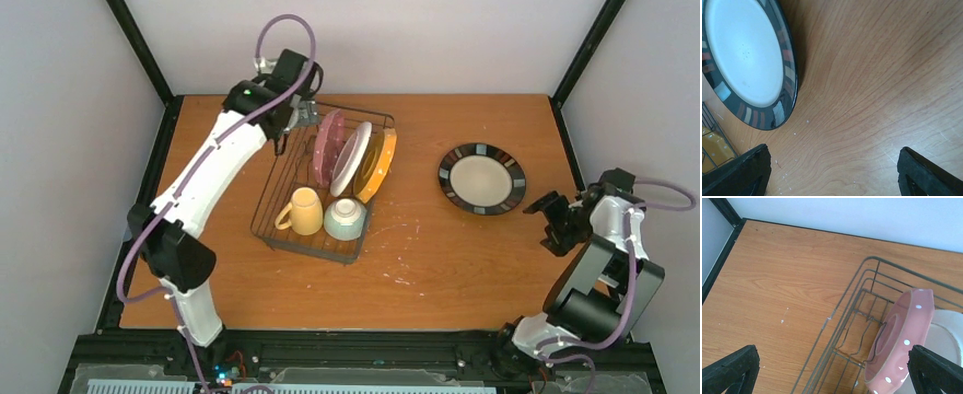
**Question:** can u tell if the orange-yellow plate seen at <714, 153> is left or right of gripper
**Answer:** left

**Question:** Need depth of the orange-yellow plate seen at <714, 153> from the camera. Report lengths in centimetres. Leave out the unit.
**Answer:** 38.0

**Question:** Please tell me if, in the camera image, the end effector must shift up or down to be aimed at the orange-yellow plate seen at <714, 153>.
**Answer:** down

